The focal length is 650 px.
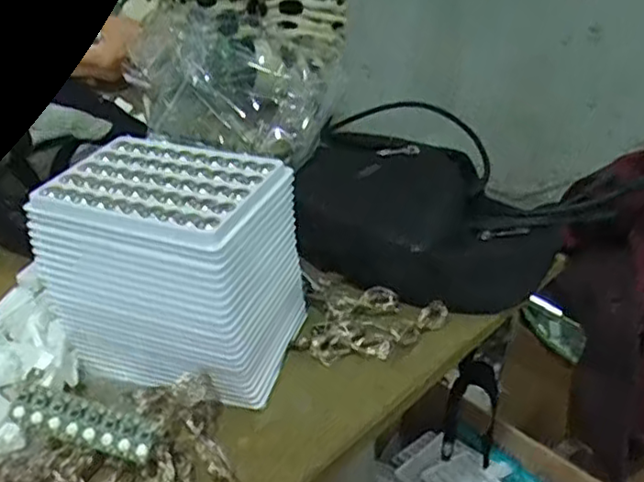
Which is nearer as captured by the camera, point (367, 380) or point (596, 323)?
point (367, 380)

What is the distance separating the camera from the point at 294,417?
0.393 meters

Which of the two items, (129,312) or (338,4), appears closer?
(129,312)

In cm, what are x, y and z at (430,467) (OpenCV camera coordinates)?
(14.6, 30.4, 87.4)

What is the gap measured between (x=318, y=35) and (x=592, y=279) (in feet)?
1.664

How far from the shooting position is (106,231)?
0.357m

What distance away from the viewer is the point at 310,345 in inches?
17.19

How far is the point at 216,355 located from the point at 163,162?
0.403 ft

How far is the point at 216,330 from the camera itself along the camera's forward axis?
35.6 cm

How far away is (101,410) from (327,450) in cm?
12.8

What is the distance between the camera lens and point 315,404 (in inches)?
15.72

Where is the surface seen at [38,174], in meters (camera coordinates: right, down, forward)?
(-0.245, -0.057, 0.563)

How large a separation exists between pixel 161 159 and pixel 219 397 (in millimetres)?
150

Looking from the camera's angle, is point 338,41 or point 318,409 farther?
point 338,41

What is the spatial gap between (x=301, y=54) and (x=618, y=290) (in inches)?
21.33

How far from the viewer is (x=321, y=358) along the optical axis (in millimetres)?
428

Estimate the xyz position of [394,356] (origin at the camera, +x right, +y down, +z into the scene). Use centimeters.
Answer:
(4.7, 7.6, 43.0)

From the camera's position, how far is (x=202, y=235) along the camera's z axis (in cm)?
33.0

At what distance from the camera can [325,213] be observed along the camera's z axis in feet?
1.909

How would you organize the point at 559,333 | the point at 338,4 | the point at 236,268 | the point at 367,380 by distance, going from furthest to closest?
the point at 559,333 → the point at 338,4 → the point at 367,380 → the point at 236,268

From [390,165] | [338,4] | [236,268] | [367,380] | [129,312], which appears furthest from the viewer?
[338,4]

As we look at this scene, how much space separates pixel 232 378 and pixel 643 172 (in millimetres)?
756

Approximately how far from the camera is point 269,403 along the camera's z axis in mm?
399
